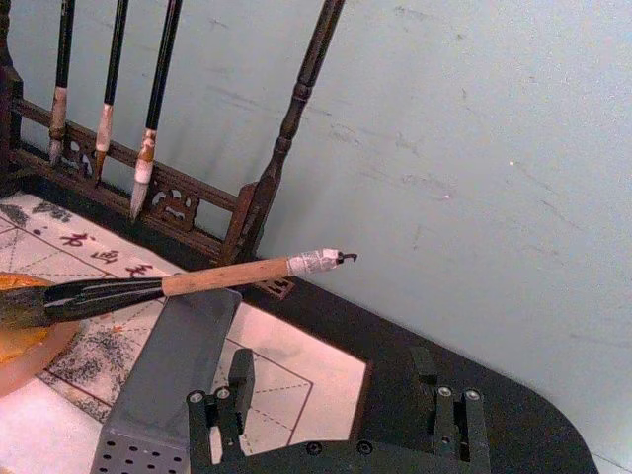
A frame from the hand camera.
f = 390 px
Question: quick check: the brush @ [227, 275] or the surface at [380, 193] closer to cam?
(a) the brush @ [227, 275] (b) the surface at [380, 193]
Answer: a

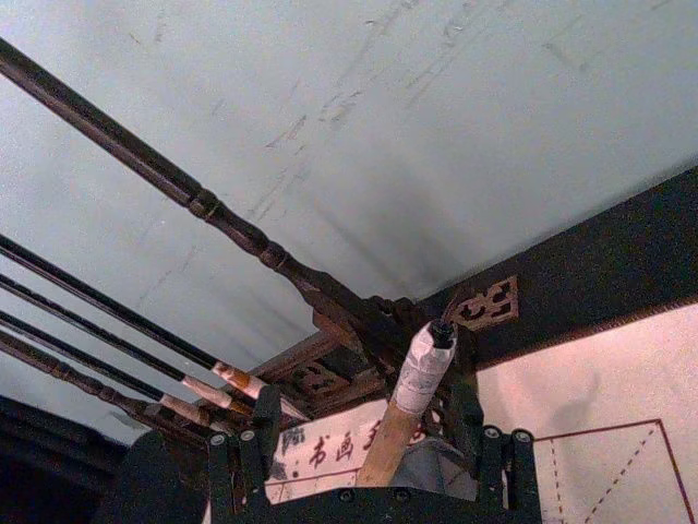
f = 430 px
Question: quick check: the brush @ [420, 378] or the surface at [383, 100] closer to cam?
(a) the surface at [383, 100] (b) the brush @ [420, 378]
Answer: b

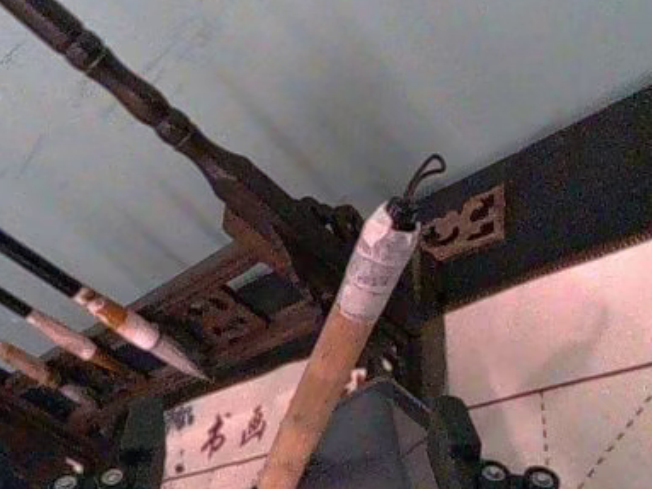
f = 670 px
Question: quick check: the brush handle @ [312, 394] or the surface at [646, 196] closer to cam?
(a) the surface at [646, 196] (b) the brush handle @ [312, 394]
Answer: b

